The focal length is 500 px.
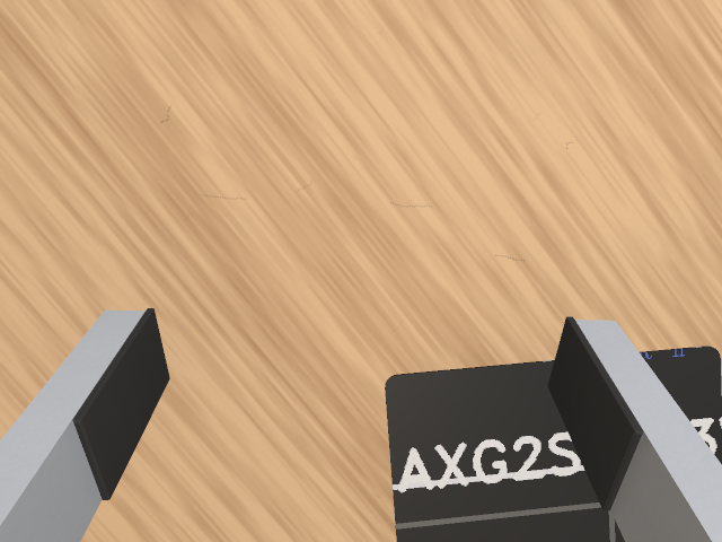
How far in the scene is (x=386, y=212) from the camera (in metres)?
0.122

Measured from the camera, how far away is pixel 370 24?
0.390 ft

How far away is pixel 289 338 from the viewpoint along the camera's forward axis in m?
0.123

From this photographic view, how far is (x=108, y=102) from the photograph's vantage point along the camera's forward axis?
11.7cm

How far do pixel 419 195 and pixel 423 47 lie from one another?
35 mm

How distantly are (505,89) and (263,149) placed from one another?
0.060 m

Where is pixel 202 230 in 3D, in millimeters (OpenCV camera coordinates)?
(-38, -10, 120)

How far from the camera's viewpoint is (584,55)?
0.122m

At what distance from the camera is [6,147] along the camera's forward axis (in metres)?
0.117

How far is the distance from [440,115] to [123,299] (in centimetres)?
8.8

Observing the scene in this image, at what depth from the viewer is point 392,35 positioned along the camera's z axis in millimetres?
119

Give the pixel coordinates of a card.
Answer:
(514, 451)

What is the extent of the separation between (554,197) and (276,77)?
0.240 ft

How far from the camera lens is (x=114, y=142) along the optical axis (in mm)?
118

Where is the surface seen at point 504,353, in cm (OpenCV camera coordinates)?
(3.6, 2.1, 12.6)
